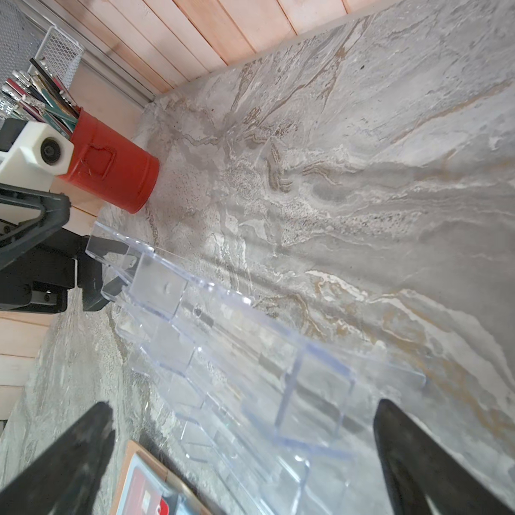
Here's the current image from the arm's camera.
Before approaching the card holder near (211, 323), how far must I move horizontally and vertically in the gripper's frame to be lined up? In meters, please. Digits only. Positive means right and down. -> [-0.029, 0.066]
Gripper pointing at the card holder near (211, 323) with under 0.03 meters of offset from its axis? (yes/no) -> no
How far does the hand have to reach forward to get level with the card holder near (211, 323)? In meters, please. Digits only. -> 0.126
